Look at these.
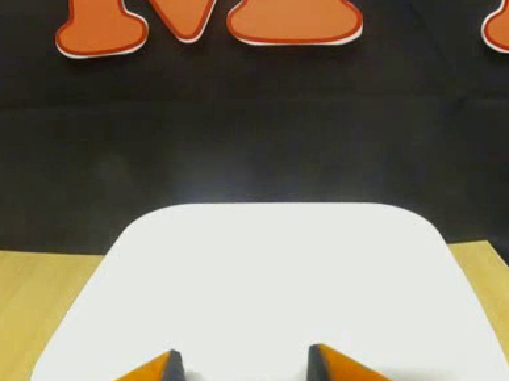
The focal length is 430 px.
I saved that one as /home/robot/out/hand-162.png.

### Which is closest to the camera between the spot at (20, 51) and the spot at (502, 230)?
the spot at (20, 51)

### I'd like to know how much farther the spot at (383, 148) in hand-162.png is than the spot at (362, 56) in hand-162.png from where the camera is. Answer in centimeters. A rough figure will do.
7 centimetres

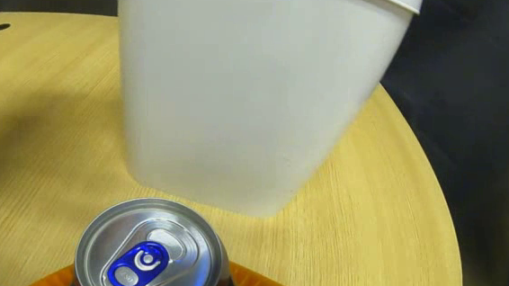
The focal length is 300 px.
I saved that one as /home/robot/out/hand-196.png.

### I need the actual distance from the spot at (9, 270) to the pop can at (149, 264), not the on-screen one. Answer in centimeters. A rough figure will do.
15 centimetres

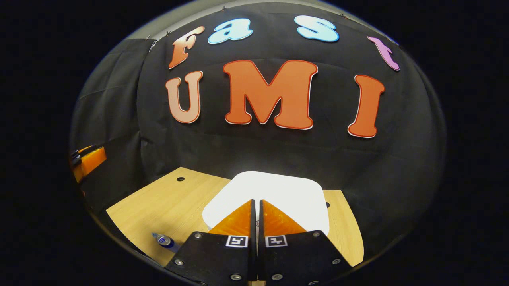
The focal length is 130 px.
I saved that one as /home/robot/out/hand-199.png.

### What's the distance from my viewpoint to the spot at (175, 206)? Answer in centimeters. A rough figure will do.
45 centimetres

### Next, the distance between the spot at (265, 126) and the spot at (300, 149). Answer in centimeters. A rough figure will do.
18 centimetres

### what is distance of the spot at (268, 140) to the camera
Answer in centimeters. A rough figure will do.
52 centimetres

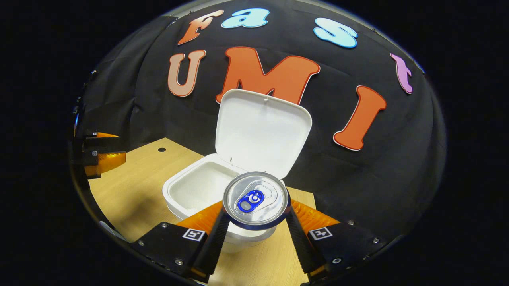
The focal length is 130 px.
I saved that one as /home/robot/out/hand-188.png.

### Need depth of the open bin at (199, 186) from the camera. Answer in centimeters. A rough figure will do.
28 centimetres

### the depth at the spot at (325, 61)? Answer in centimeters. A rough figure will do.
28 centimetres

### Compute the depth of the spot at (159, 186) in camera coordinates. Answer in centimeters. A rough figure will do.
39 centimetres

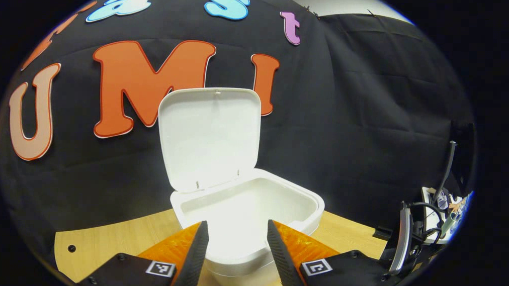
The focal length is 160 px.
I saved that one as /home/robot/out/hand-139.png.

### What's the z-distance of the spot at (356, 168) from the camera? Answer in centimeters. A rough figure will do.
79 centimetres

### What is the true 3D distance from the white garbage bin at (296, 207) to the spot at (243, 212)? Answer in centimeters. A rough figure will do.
14 centimetres

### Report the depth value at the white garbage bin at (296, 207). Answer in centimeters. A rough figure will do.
28 centimetres

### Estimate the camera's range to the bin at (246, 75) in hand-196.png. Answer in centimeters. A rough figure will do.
17 centimetres

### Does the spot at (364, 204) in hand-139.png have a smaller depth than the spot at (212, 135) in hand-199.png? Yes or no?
no

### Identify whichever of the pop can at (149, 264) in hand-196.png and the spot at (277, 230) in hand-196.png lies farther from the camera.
the spot at (277, 230) in hand-196.png

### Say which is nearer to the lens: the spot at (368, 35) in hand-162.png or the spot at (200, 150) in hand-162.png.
the spot at (368, 35) in hand-162.png

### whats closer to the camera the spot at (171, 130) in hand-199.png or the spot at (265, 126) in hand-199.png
the spot at (265, 126) in hand-199.png

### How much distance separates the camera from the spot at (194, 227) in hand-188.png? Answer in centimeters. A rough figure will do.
7 centimetres

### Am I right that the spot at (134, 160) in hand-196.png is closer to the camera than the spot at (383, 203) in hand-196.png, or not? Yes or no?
yes

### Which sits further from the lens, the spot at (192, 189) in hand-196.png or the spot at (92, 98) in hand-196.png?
the spot at (92, 98) in hand-196.png

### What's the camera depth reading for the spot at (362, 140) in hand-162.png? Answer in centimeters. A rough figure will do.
50 centimetres

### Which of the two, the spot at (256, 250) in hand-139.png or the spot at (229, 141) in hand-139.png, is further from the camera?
the spot at (229, 141) in hand-139.png

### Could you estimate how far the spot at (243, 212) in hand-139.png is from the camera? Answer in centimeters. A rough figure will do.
35 centimetres

